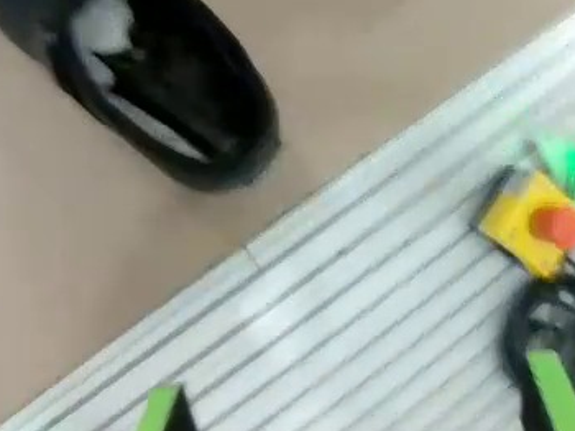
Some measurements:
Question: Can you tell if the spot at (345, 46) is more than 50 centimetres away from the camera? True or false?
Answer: False

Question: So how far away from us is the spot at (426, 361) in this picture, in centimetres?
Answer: 57.6 centimetres

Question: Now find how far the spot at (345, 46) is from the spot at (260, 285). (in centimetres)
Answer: 23.6 centimetres

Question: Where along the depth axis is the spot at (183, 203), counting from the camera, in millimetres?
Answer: 363 millimetres

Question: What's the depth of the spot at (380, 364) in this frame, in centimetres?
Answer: 56.4 centimetres

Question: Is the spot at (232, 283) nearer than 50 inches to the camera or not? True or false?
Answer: True

